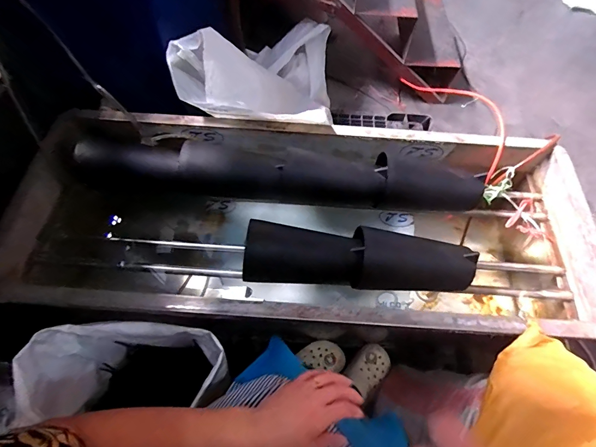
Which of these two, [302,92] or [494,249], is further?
[302,92]

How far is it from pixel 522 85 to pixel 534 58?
0.31 m

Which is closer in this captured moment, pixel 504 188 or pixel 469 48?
pixel 504 188

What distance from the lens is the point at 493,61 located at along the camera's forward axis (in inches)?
73.69

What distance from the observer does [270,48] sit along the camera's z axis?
1.51 m

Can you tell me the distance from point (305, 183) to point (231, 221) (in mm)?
340

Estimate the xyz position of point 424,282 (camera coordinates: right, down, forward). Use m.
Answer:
(0.263, 0.123, 0.713)

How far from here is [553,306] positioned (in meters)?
0.80

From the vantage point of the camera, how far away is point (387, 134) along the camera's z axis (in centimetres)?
86.0

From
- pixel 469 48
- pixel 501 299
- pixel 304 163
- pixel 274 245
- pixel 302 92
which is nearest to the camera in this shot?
pixel 274 245

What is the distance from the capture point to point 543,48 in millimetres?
1986

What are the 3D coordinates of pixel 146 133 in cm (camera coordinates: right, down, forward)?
(-42.4, -25.2, 97.4)

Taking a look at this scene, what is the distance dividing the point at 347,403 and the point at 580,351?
1.21 m

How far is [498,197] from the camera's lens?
0.90 m

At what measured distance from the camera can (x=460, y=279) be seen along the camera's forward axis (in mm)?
715

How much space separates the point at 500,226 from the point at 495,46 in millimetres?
1462

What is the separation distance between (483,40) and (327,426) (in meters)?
2.30

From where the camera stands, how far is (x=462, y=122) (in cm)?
169.3

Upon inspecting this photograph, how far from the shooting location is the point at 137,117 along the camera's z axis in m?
0.94

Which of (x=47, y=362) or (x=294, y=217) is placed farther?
(x=294, y=217)

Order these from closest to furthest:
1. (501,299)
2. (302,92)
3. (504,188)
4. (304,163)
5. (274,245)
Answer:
(274,245) → (304,163) → (504,188) → (501,299) → (302,92)

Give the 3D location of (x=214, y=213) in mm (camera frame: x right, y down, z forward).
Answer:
(-273, -33, 1126)

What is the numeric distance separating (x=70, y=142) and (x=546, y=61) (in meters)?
2.34
